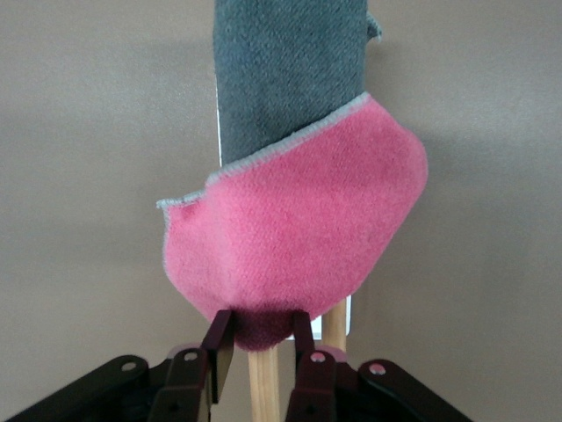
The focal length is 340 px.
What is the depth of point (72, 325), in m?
0.310
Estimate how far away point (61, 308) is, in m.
0.306
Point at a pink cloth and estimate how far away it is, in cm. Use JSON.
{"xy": [285, 230], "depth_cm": 15.3}
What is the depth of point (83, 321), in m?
0.309
